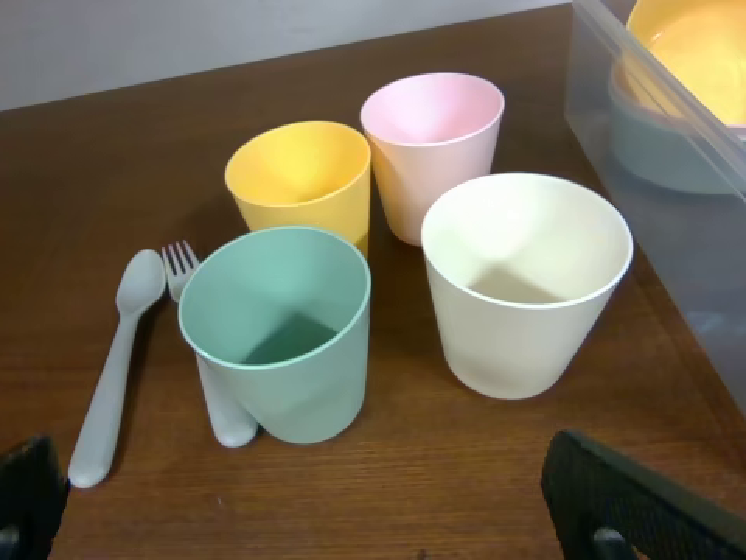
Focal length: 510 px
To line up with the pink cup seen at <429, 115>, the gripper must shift right.
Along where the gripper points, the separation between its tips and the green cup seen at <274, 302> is fifteen centimetres.
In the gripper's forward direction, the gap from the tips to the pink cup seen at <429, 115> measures twenty-five centimetres.
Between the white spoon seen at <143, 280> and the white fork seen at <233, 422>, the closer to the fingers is the white fork.
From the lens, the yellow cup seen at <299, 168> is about thirty centimetres away.
